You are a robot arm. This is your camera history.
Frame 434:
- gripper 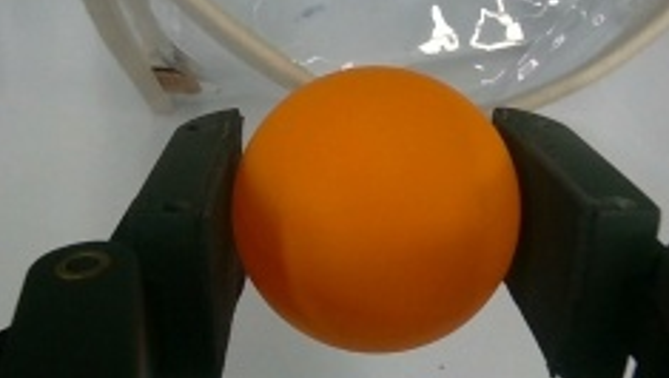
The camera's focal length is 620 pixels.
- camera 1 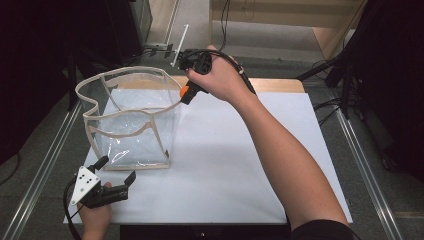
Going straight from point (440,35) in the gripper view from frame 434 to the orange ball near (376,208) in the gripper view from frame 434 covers 25.0 cm.
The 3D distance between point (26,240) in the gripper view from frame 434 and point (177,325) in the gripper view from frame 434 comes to 29.0 cm.
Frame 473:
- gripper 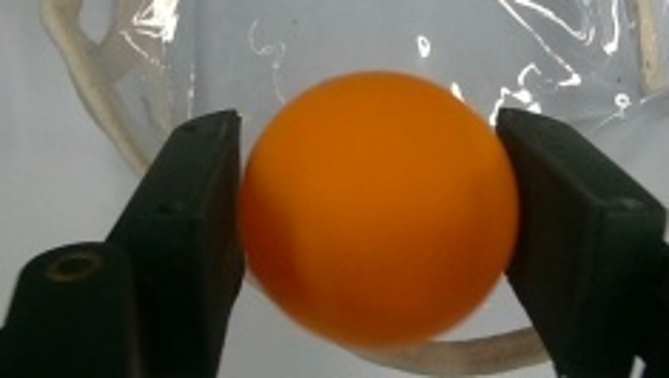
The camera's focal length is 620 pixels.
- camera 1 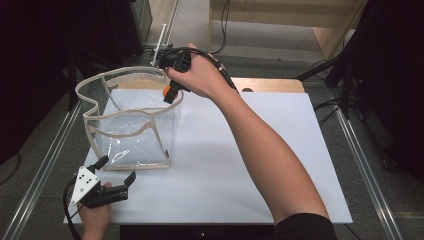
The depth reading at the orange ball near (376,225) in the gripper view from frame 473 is 8.4 cm.
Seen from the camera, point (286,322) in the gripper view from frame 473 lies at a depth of 31.7 cm.
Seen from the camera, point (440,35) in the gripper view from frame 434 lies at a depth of 31.4 cm.
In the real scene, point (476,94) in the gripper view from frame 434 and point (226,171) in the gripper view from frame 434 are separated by 24.1 cm, point to point.
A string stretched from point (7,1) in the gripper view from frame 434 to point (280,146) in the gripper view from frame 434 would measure 31.3 cm.
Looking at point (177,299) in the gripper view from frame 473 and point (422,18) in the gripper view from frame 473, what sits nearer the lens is point (177,299) in the gripper view from frame 473.
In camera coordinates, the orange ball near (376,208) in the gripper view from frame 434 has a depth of 8.3 cm.
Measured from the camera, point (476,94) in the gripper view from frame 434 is 31.2 cm away.
